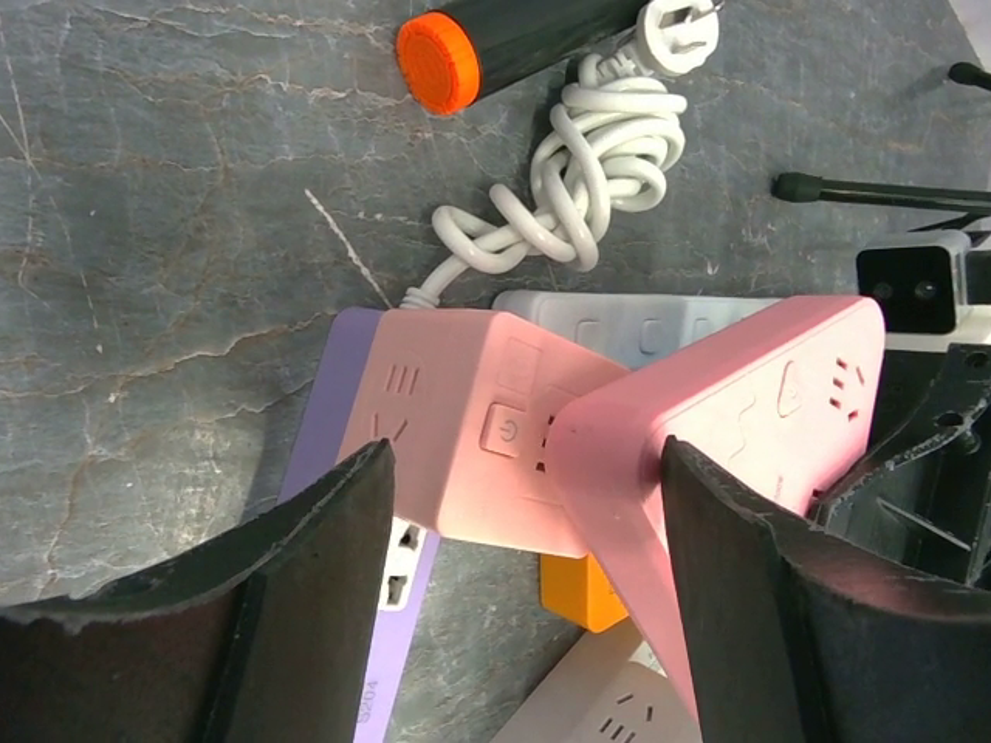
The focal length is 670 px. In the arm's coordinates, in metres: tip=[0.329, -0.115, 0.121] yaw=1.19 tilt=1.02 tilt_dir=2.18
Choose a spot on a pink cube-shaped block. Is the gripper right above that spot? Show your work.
Pink cube-shaped block: pixel (466, 418)
Going straight down, the gripper lands at: (470, 443)
Offset right in the image ≈ -0.002 m
Offset up in the image ≈ 0.007 m
Image right, in the arm's axes = (cos(yaw), sin(yaw)) = (cos(1.19), sin(1.19)) = (0.372, 0.928)
Image up, in the arm's axes = (-sin(yaw), cos(yaw)) = (-0.928, 0.372)
Move = offset right · image right + offset up · image up = -0.002 · (0.372, 0.928) + 0.007 · (-0.928, 0.372) = (-0.007, 0.001) m
Target = tip + move = (0.329, -0.115) + (-0.007, 0.001) = (0.322, -0.114) m
Distance to move = √((-0.007)² + 0.001²) = 0.007 m
Lined up (within 0.02 m)? 0.007 < 0.02, so yes
